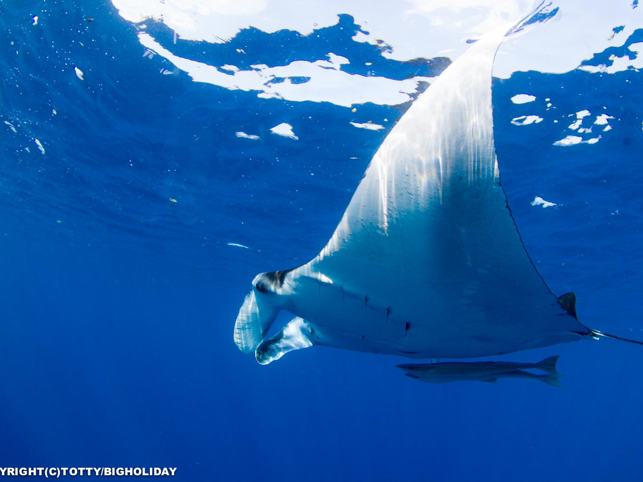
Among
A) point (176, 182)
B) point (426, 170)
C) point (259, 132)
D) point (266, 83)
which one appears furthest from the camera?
point (176, 182)

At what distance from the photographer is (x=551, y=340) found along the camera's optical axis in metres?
3.13

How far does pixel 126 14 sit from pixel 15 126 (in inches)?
304

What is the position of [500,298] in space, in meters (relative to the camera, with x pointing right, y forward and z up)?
(1.25, 2.58, -0.40)

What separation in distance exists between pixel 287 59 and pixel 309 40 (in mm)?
658

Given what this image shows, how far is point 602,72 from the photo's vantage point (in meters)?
6.33

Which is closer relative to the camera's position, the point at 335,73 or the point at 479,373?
the point at 479,373

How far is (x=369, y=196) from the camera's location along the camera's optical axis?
2.21 meters

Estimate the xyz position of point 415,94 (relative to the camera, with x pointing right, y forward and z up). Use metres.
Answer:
(1.85, 7.33, 2.89)

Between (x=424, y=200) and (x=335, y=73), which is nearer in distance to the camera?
(x=424, y=200)

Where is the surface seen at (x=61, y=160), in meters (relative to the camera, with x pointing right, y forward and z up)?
(-9.04, 13.27, 2.81)

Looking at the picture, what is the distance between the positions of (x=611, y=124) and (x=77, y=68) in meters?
11.5

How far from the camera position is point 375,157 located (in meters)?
2.15

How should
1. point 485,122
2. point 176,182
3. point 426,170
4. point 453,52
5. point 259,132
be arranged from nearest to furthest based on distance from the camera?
point 485,122 < point 426,170 < point 453,52 < point 259,132 < point 176,182

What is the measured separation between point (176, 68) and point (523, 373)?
318 inches

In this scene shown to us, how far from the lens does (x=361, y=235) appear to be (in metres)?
2.39

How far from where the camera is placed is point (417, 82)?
7.02 m

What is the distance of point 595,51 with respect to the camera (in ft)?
19.3

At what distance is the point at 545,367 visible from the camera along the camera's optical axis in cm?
310

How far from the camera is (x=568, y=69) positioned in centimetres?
631

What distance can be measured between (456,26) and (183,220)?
1408 cm

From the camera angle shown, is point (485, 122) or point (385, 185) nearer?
point (485, 122)

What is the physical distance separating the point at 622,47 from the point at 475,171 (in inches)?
245
